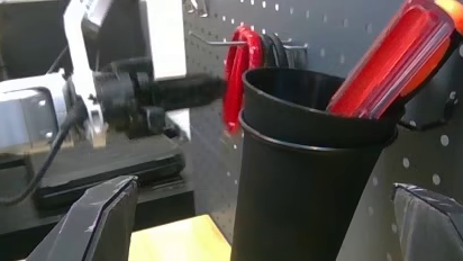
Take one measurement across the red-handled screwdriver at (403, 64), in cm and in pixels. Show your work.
Physical size: about 2.8 cm
Endpoints: (375, 41), (425, 82)
Size in pixels = sqrt((425 - 375)^2 + (82 - 41)^2) = 65 px
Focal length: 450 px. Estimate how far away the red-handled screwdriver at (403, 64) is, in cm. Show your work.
Depth = focal length * physical size / size in pixels = 450 * 2.8 / 65 = 19.4 cm
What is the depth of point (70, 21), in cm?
35.9
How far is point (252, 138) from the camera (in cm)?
22.5
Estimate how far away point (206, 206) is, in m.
0.687
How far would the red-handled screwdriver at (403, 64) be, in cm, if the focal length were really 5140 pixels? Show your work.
Depth = focal length * physical size / size in pixels = 5140 * 2.8 / 65 = 221.4 cm
